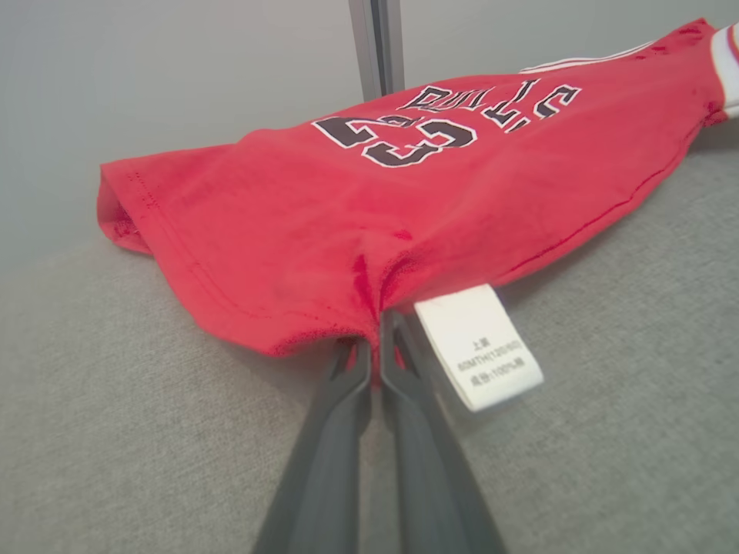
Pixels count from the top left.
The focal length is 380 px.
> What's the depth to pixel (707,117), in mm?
179
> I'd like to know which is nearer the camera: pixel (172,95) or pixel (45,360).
pixel (45,360)
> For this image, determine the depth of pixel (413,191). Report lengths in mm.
170
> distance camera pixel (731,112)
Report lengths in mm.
173
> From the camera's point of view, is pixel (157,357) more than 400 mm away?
no
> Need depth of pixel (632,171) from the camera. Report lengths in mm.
164
